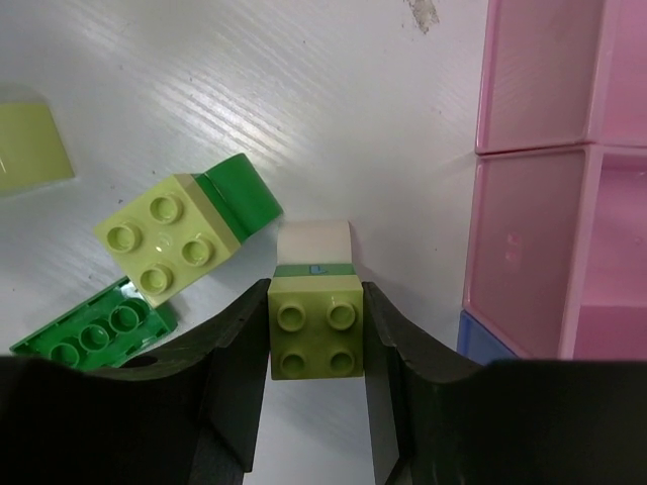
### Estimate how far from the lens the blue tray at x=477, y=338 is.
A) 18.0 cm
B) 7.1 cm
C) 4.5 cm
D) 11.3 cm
A)

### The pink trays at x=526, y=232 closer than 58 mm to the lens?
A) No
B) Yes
A)

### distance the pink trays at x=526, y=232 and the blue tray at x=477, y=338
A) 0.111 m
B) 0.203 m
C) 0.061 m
C)

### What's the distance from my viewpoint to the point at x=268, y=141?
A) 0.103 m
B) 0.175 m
B)

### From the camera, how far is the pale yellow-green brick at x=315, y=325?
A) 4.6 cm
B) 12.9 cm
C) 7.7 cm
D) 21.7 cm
B)

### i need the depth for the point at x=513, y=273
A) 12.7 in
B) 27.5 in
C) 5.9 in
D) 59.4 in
C)

